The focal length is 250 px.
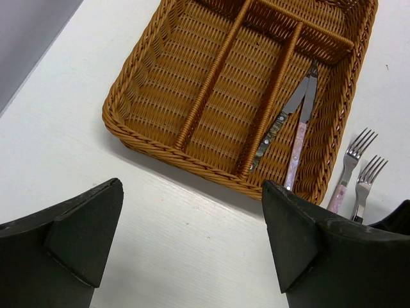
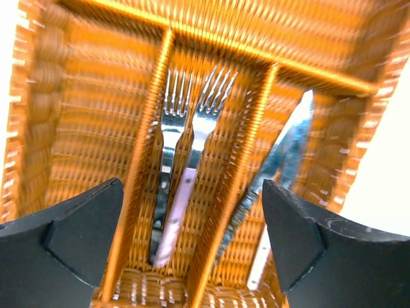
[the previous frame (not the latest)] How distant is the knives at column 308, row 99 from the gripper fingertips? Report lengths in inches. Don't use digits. Thirteen inches
